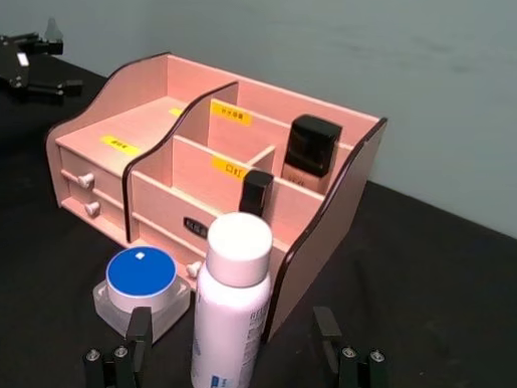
Find the true width of the round blue lid at [139, 271]. Answer: 0.052 m
Measure how far the round blue lid at [139, 271] and the white bottle at [234, 283] are from each other. Answer: 0.115 m
In this image, which is closer: the round blue lid at [139, 271] or the white bottle at [234, 283]? Answer: the white bottle
